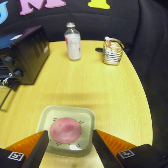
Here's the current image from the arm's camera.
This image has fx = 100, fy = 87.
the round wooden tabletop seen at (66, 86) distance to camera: 33.8 centimetres
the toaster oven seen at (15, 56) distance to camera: 21.9 centimetres
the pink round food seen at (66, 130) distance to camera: 22.6 centimetres
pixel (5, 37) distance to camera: 26.7 centimetres
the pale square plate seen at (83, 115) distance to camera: 26.3 centimetres
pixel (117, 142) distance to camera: 9.3 centimetres
